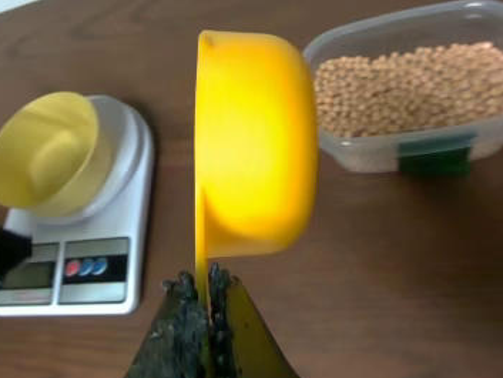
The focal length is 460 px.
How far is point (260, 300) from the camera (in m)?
0.351
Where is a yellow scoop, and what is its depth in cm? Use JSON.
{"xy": [255, 116], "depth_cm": 9.9}
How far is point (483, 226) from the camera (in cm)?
32.1
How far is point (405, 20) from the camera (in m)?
0.349
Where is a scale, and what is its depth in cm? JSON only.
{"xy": [77, 277], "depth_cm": 40.0}
